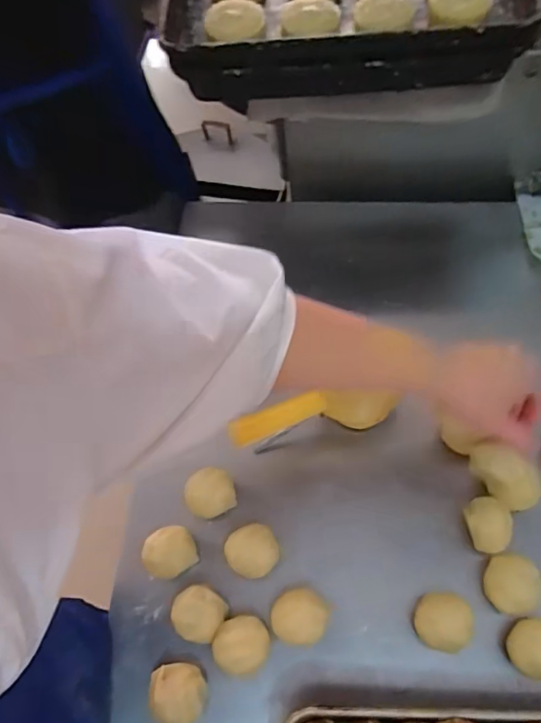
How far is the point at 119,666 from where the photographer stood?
0.469 m

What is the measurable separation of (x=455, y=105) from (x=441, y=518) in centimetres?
52.0

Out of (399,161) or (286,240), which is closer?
(399,161)

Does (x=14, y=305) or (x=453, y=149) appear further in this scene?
(x=453, y=149)

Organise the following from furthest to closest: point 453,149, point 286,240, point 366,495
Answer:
point 286,240 → point 453,149 → point 366,495

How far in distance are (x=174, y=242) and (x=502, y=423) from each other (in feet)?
1.039

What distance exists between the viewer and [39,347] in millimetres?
230

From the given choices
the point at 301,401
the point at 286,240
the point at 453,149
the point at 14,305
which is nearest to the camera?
the point at 14,305

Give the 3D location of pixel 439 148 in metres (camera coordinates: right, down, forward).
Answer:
(0.243, -0.297, 0.713)

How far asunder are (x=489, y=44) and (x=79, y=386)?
551 mm

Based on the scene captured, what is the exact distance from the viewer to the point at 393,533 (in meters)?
0.535

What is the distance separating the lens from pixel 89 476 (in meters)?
0.275

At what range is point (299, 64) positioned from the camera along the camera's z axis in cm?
56.7

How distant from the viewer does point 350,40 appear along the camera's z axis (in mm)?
547

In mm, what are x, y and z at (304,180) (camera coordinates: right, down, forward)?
(56, -275, 792)

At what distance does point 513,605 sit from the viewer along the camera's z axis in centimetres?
43.7

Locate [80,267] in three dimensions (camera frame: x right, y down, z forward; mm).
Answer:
(-90, -43, 249)

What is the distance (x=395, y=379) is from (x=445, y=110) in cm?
43.5

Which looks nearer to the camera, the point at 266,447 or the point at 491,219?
the point at 266,447

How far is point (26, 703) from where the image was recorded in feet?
0.930

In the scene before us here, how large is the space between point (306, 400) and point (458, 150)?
45.9 centimetres

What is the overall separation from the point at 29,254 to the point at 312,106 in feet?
1.681

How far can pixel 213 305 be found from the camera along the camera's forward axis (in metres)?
0.330
